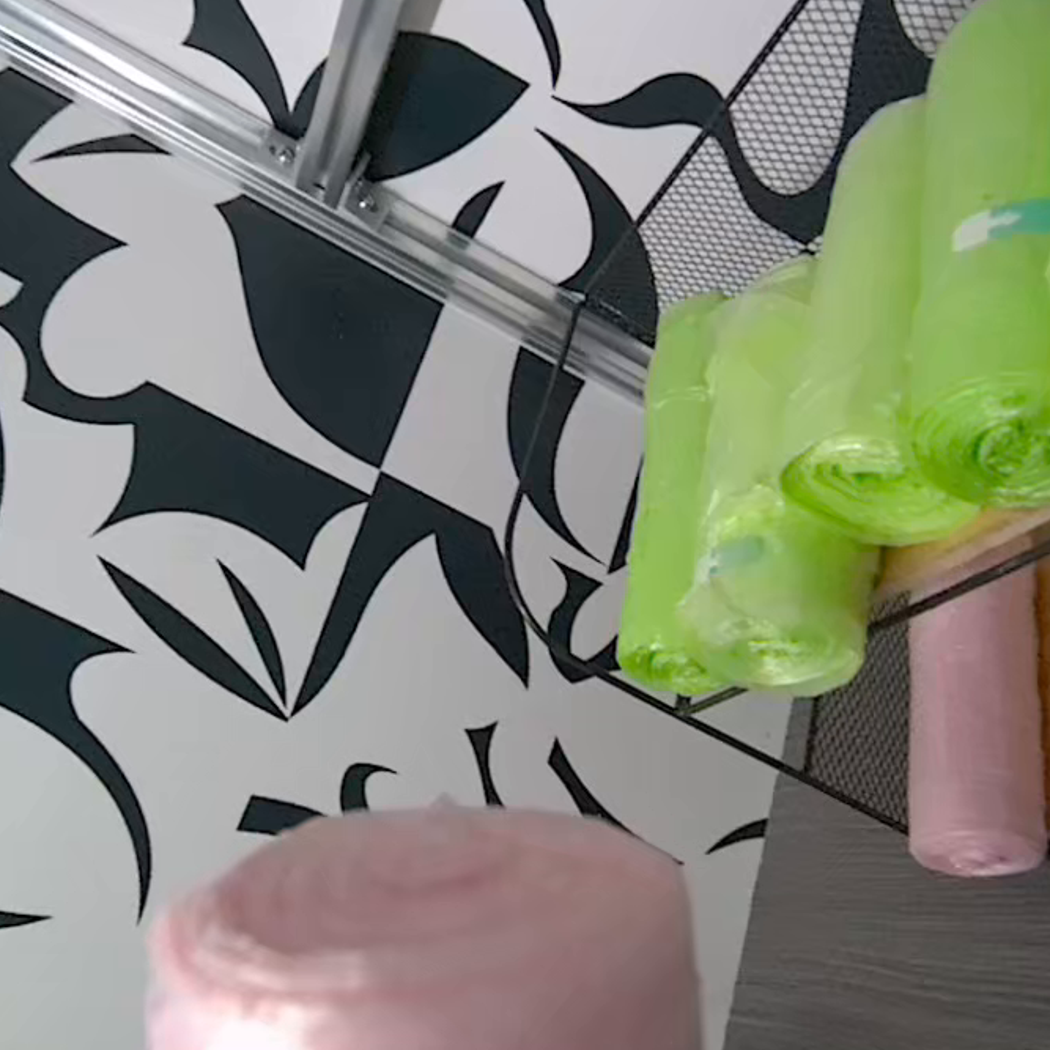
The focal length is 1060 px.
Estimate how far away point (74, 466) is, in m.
0.624
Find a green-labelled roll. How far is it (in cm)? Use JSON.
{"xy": [1009, 444], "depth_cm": 25.3}
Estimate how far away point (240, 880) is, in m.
0.083
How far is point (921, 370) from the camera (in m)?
0.265
